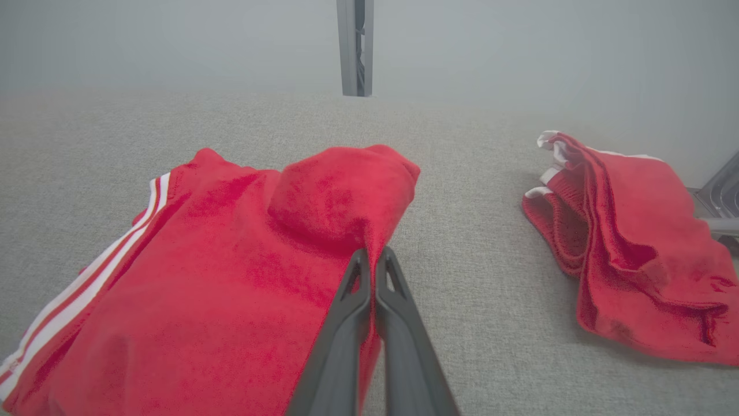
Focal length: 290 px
Input: Let me know whether the red cloth near (231, 260) is farther from the camera than 11cm. True or false?
Output: true
Input: Give me the range from the camera to the surface at (466, 324). I need it in centimetres. Just the number.
Output: 17.2
Input: How far away does the surface at (305, 45) sit from the point where this was shot in centimetres? Just the number.
Output: 61.2
Input: What's the camera depth reading for the surface at (362, 65) in centimetres? Just the number.
Output: 63.9
Input: which is deeper the surface at (223, 182) or the surface at (656, 267)
Output: surface at (223, 182)
